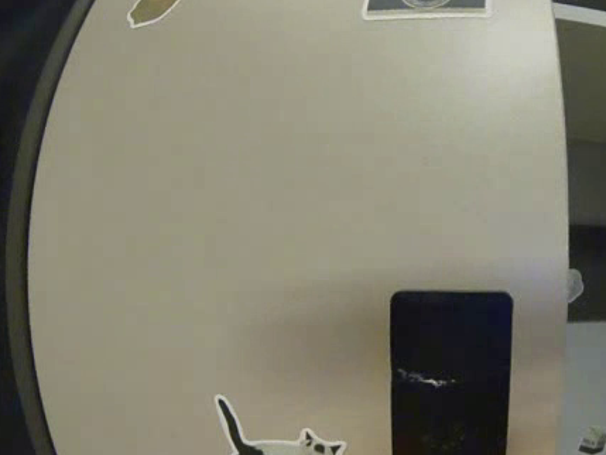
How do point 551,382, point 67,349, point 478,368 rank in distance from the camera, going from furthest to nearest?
point 67,349
point 551,382
point 478,368

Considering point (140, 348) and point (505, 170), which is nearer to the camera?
point (505, 170)

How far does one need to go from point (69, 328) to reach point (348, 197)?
165 millimetres

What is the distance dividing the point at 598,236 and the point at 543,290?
0.414 meters

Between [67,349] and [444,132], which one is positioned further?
[67,349]

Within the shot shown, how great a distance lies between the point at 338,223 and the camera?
164 mm

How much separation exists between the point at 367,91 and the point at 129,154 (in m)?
0.118

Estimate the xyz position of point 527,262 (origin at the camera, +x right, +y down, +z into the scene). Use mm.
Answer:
(73, 12, 135)

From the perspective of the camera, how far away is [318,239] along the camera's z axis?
16.7 cm

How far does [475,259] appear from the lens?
0.464ft

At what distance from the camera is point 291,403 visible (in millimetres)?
165

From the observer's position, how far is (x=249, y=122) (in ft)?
0.607

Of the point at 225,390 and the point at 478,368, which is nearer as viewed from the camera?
the point at 478,368

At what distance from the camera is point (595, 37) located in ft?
0.726

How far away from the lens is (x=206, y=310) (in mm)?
183

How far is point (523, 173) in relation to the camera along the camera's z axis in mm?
140

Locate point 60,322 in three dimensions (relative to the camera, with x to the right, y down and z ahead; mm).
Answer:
(-135, 51, 215)

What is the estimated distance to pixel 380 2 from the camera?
0.557ft

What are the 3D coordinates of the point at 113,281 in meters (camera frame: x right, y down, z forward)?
(-0.092, 0.026, 0.203)

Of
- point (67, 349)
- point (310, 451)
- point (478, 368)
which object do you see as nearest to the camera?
point (478, 368)

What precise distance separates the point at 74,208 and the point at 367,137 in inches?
6.17

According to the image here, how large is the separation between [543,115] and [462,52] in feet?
0.137

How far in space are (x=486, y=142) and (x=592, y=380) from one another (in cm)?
47.0
